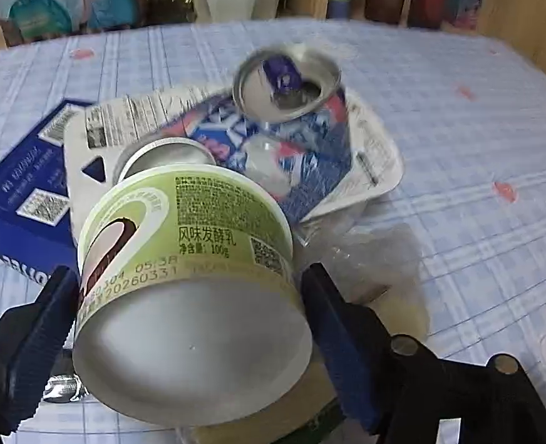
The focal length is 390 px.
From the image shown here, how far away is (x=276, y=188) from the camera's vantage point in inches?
6.89

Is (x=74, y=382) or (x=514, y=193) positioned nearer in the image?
(x=74, y=382)

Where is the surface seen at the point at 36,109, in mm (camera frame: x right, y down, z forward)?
(-210, -98, 287)

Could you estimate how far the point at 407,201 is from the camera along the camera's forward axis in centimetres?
27.3

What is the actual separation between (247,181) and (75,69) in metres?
0.31

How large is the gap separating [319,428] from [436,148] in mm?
262

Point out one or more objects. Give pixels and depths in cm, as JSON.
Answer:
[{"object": "green yogurt cup", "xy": [190, 284], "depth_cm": 9.1}, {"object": "blue box", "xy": [21, 190], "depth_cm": 17.9}, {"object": "crushed blue can", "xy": [284, 115], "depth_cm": 17.7}, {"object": "white plastic tray", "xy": [372, 165], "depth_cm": 19.4}]

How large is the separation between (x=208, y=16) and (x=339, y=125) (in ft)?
1.34

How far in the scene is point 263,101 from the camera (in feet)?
0.59

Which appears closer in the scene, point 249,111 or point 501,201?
point 249,111

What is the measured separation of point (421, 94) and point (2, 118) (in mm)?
421

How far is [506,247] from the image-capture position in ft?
0.84

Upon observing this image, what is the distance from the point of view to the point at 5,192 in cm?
17.5

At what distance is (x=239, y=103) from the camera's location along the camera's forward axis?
179 millimetres

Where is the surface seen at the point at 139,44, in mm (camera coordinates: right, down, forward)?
(-146, -199, 381)

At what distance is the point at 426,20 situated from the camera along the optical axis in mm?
563

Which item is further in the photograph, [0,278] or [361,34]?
[361,34]

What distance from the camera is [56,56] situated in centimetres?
35.3
